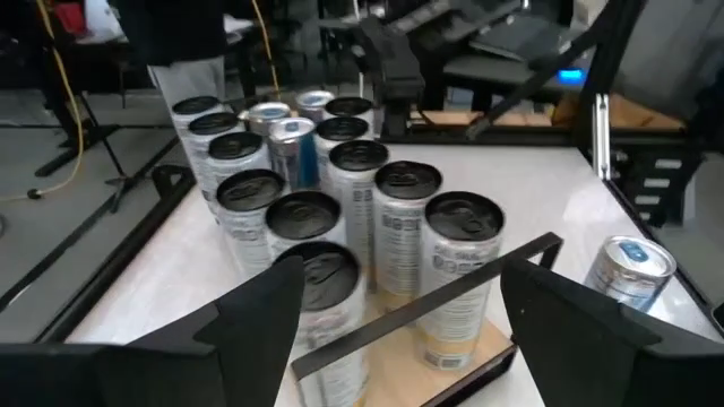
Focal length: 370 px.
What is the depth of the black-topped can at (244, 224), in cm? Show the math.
Real span ~ 7.9 cm
Endpoints: (236, 261), (256, 170)
Span in the image = sqrt((256 - 236)**2 + (261 - 170)**2) = 93 px
Depth = focal length * real span / span in the image = 370 * 7.9 / 93 = 31.4 cm
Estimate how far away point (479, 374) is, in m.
0.326
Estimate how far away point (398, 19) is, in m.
0.399
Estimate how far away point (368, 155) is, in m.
0.324
